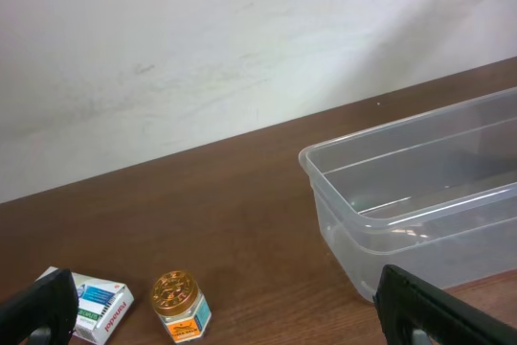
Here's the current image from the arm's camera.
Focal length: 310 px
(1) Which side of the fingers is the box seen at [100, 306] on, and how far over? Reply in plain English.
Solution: The lateral move that lines the hand up with the box seen at [100, 306] is 123 millimeters left.
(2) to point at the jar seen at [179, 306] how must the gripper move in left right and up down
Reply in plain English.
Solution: To point right at the jar seen at [179, 306], I need to shift 40 millimeters left and 134 millimeters down.
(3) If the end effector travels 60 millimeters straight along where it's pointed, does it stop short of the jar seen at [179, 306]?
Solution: Yes
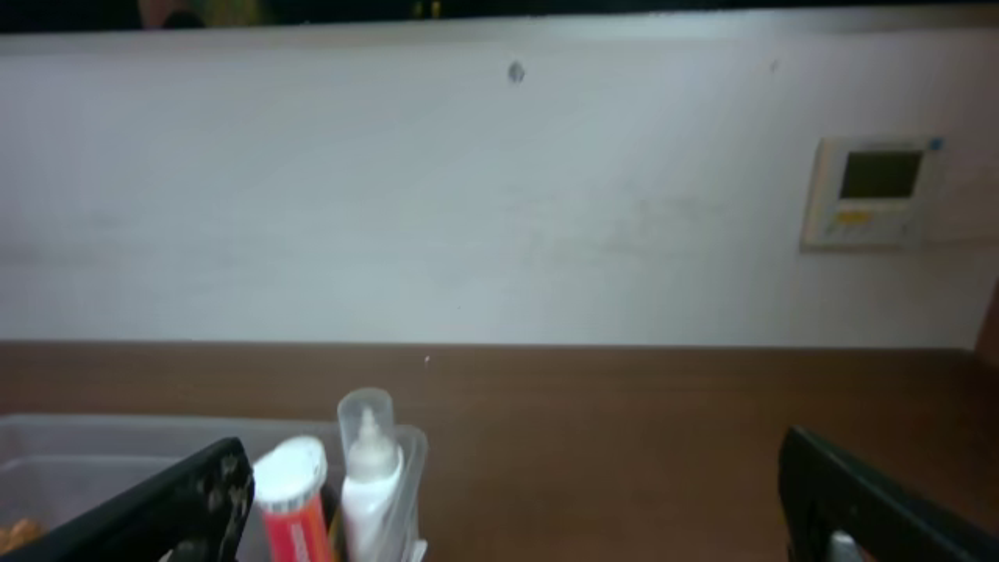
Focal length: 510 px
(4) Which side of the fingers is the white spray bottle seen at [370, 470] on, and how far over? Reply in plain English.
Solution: The lateral move that lines the hand up with the white spray bottle seen at [370, 470] is 73 millimeters left.
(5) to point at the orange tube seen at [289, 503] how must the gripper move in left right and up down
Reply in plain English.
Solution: To point right at the orange tube seen at [289, 503], I need to shift 95 millimeters left and 120 millimeters down.
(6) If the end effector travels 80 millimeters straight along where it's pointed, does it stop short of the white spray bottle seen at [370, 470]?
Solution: Yes
